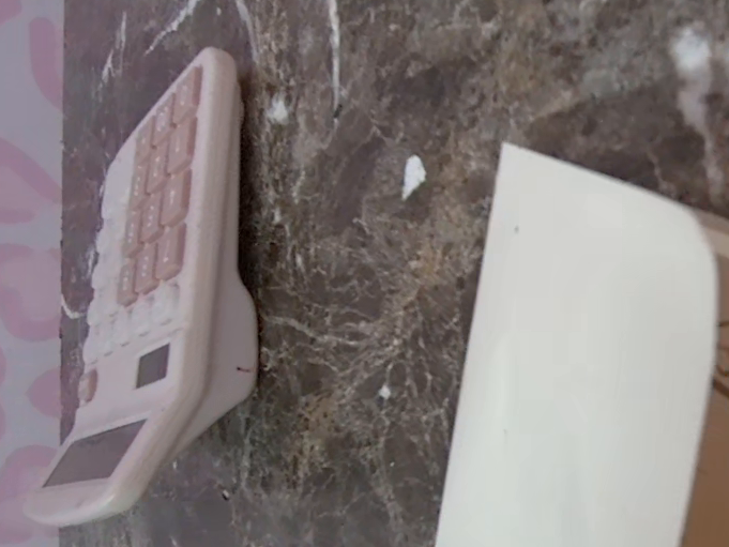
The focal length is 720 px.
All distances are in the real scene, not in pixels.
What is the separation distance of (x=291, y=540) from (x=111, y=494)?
49mm

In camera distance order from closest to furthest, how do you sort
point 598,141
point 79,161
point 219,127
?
point 598,141 → point 219,127 → point 79,161

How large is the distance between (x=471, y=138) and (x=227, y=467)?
16.1 cm

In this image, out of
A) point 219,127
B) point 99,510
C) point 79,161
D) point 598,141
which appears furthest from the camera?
point 79,161

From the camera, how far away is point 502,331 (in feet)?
0.487

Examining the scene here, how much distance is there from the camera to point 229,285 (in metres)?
0.257

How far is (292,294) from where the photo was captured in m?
0.242

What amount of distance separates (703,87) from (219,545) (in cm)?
23.4

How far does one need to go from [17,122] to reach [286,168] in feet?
1.286

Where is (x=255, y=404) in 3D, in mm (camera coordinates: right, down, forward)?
(-32, 41, 262)

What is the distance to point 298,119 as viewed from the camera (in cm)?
24.5

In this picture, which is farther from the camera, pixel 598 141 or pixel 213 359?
pixel 213 359

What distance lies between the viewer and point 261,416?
0.257m

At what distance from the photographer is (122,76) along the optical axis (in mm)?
414

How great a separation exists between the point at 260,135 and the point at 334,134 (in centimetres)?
5.1

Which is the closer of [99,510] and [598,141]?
[598,141]

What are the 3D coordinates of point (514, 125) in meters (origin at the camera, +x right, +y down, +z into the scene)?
(0.032, -0.029, 0.155)

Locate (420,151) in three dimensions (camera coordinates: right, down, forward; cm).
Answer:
(1.5, -2.8, 18.6)

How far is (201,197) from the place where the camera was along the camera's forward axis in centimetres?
25.8

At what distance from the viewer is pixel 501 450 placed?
5.65 inches

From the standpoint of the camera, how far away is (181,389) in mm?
240

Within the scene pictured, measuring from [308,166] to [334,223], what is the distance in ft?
0.077
